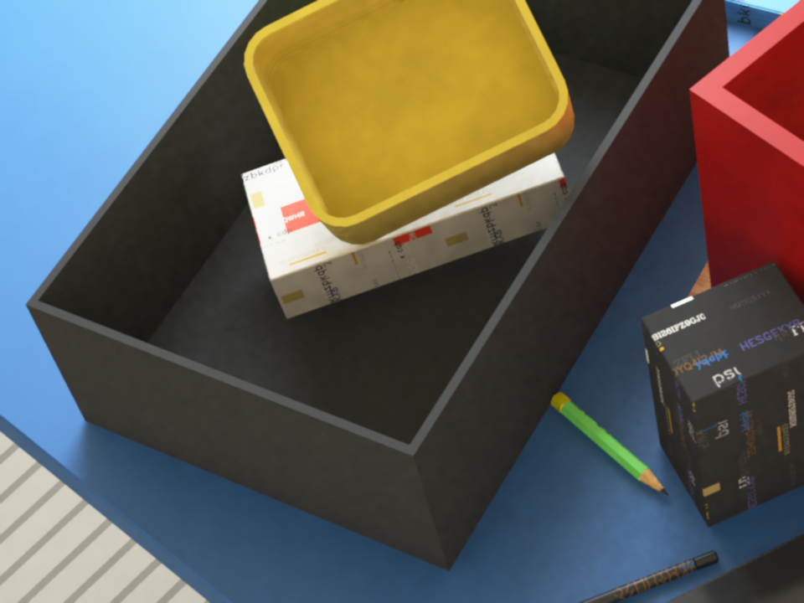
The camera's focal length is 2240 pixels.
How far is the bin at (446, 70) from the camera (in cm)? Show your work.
Physical size: about 16.0 cm
Endpoints: (283, 151), (537, 27)
Size in the image = sqrt((537 - 283)^2 + (151 - 27)^2) = 283 px
Depth = focal length * physical size / size in the image = 2240 * 16.0 / 283 = 126.6 cm
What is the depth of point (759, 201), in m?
1.176
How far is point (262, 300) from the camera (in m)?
1.405
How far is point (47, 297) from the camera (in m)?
1.290
